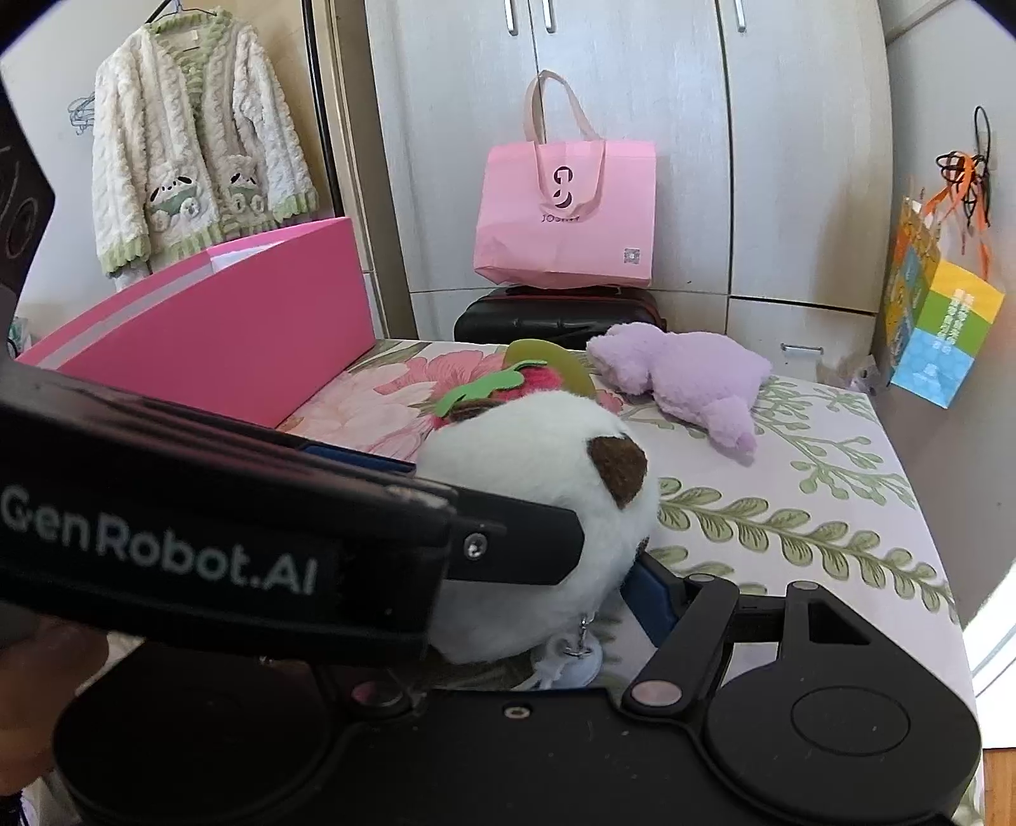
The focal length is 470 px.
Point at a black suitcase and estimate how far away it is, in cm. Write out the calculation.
Position in the image: (562, 316)
Edge pixels: (460, 316), (663, 319)
Span in pixels = √((663 − 460)² + (319 − 316)²) = 203 px
True span ≈ 35.7 cm
Distance from the camera = focal length × true span ÷ span in pixels = 470 × 35.7 ÷ 203 = 82.7 cm
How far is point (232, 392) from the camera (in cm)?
24.1
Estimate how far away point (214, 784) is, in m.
0.034
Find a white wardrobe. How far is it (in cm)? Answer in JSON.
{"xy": [760, 101], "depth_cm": 59.3}
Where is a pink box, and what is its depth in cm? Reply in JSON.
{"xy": [245, 328], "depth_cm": 24.2}
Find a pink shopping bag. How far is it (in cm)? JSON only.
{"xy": [566, 213], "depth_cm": 72.9}
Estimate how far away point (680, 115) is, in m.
0.662
